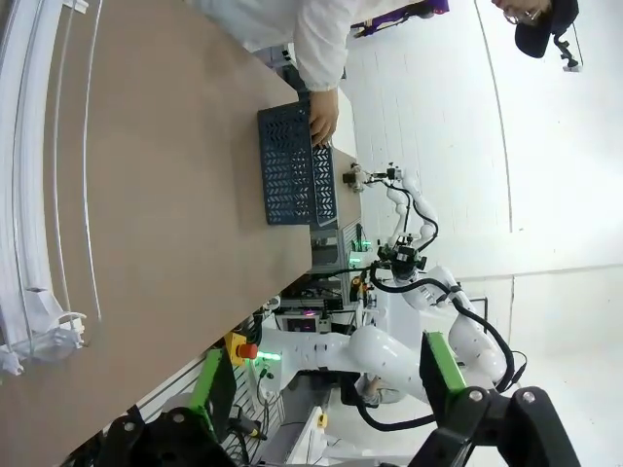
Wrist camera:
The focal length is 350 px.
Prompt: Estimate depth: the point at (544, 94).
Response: 337.2 cm

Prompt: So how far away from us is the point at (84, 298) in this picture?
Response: 32.1 cm

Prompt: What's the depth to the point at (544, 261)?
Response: 363.5 cm

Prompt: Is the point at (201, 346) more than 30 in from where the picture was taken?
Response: no

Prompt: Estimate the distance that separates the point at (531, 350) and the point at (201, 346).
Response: 460.7 cm

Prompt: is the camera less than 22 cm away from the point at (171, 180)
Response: no

